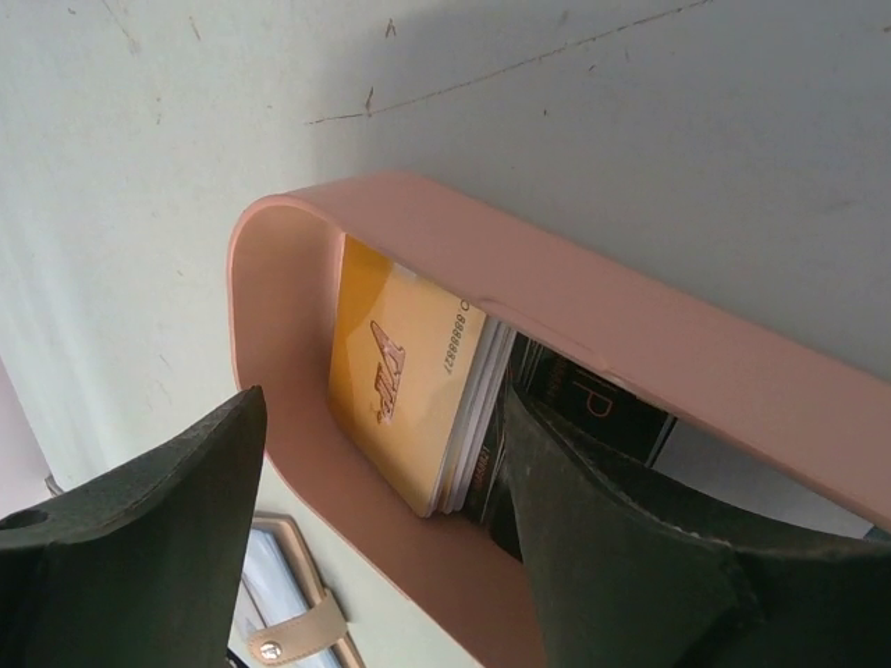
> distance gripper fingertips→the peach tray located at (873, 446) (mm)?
96 millimetres
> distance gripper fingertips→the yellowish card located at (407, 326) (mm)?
21 millimetres
